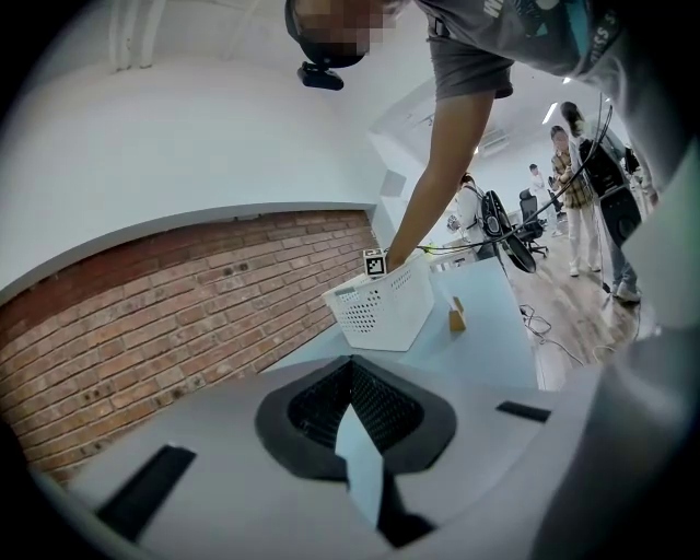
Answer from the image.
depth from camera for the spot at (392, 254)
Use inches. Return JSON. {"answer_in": 20.6}
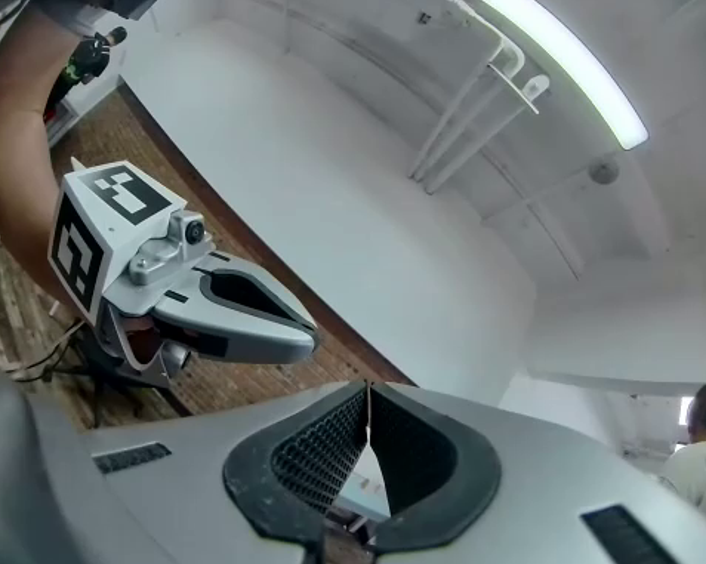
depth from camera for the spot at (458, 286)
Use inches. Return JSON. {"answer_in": 70.9}
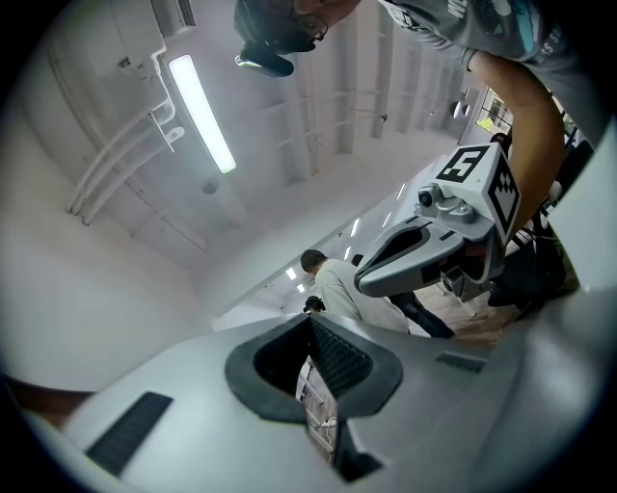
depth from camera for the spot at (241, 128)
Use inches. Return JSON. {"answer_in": 57.6}
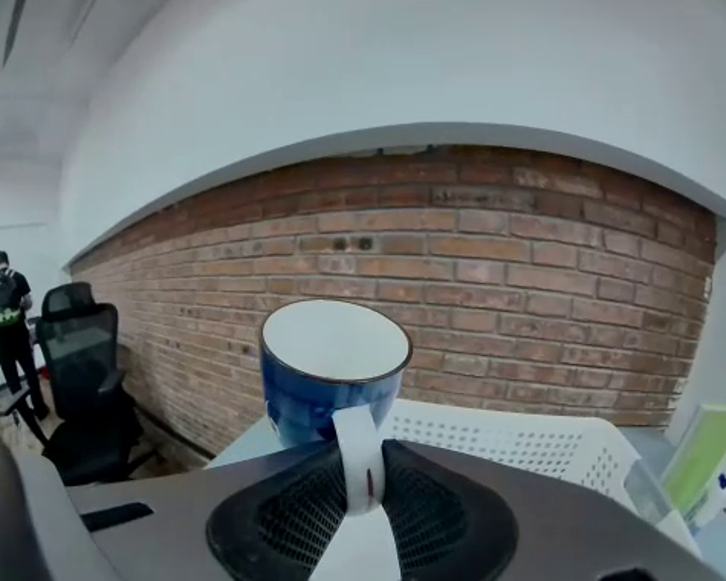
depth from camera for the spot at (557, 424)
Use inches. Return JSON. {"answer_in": 8.6}
